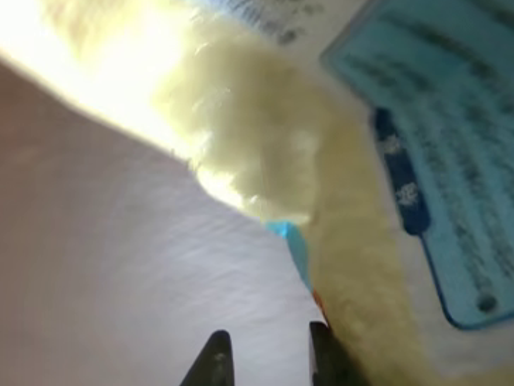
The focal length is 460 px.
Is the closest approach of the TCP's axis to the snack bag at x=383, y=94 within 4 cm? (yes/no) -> No.
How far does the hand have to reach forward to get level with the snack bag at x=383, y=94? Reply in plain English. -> The remaining forward travel before the fingers are even with the snack bag at x=383, y=94 is 31 mm.
